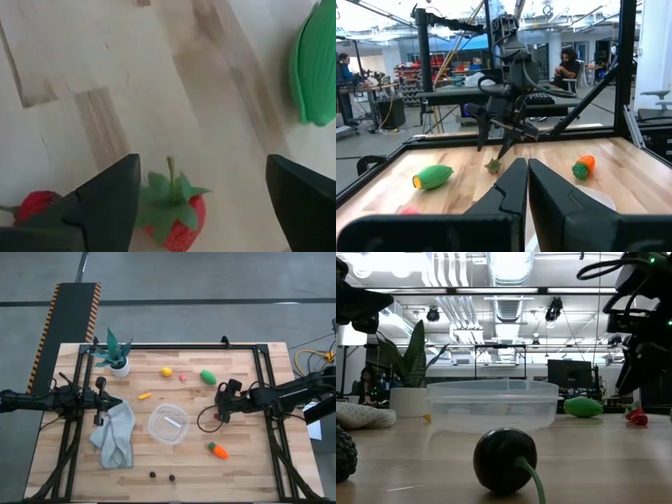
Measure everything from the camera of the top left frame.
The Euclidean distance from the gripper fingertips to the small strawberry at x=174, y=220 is 3.2 cm.
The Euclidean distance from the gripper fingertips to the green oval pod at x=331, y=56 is 12.2 cm.
